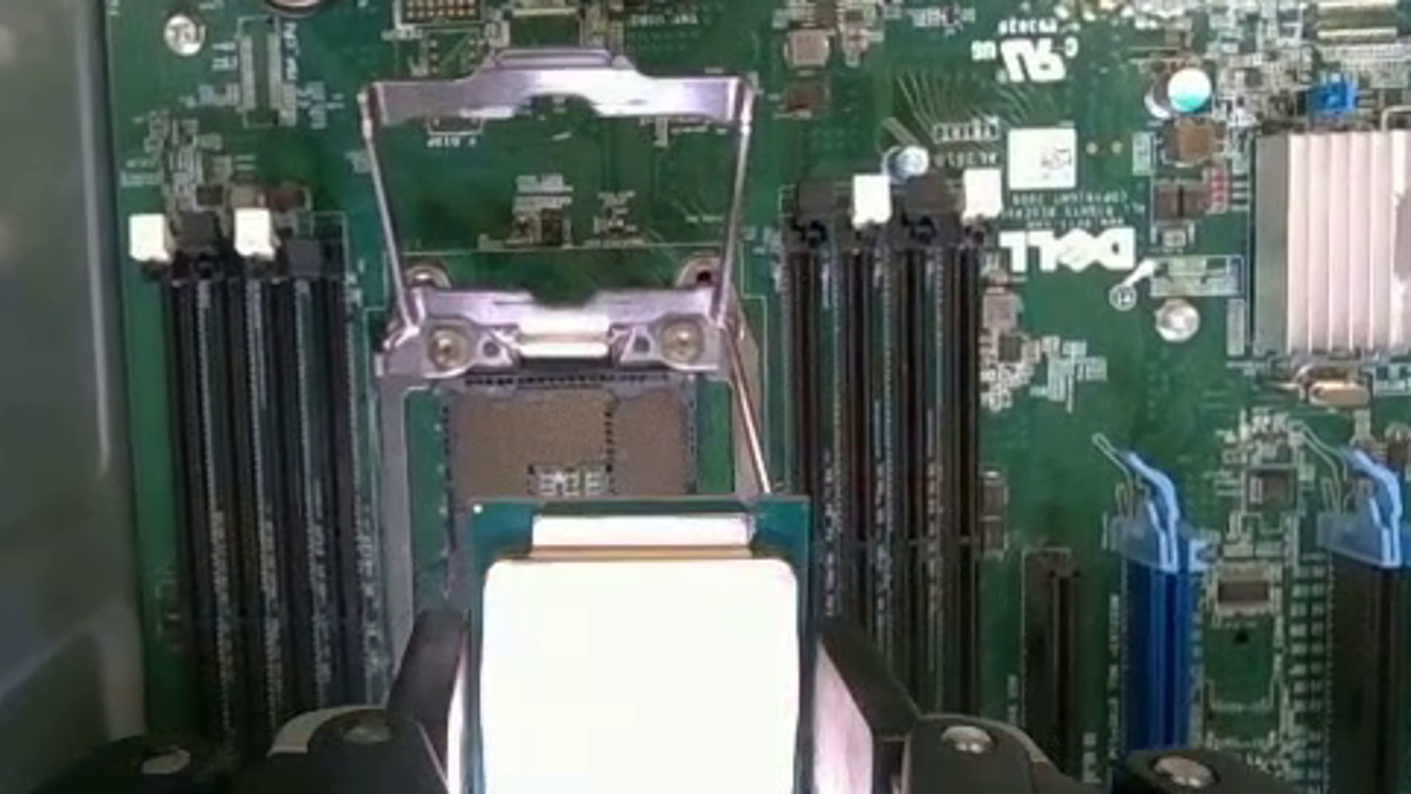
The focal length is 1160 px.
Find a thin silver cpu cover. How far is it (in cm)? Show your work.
Pixel: (642, 678)
Edges: (481, 706), (797, 706)
Size in the image = 797 - 481 = 316 px
Physical size: about 3.8 cm
Depth = focal length * physical size / size in the image = 1160 * 3.8 / 316 = 13.9 cm
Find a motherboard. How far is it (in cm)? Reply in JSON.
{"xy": [812, 142], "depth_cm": 22.5}
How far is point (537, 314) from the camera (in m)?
0.223
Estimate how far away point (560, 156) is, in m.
0.228
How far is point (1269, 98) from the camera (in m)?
0.220
